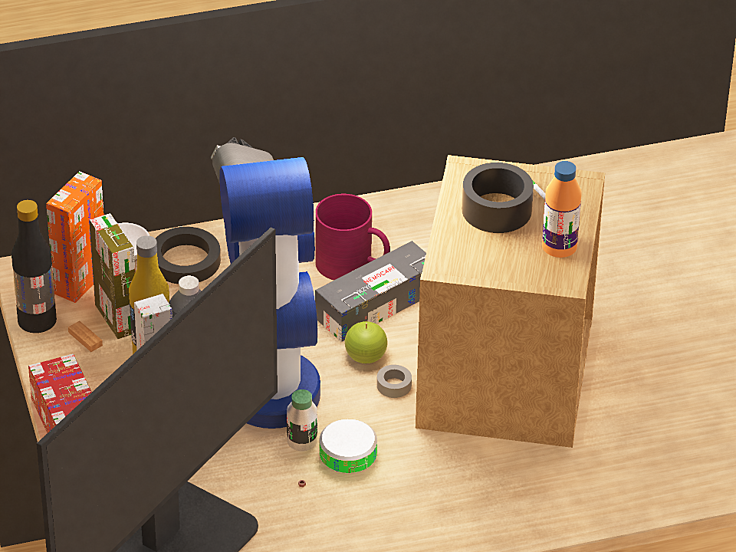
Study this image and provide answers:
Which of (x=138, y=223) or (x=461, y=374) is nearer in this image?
(x=461, y=374)

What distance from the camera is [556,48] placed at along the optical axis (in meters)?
4.834

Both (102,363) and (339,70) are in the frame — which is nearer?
(102,363)

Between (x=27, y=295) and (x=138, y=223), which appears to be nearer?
(x=27, y=295)

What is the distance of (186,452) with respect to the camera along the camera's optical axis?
397.4 centimetres

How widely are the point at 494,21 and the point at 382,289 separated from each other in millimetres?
613

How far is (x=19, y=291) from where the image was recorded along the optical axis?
14.233 feet

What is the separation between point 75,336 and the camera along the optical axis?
4.375 meters

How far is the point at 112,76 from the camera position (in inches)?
181.53

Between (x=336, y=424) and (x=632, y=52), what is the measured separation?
1.043 metres

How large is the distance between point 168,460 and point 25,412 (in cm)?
116.3

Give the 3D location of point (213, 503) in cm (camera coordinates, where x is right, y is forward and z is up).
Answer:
(-22.3, 411.1, -32.8)

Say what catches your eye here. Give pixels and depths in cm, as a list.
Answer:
- mug (344, 234): 441.8 cm

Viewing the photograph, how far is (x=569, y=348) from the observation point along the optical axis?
4085 mm

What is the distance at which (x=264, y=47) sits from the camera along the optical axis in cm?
465.9

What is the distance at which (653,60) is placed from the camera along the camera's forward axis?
491.4cm

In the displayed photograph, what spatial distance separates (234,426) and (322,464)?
179 millimetres

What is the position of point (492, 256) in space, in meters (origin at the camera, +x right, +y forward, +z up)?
(0.178, 4.083, 0.028)
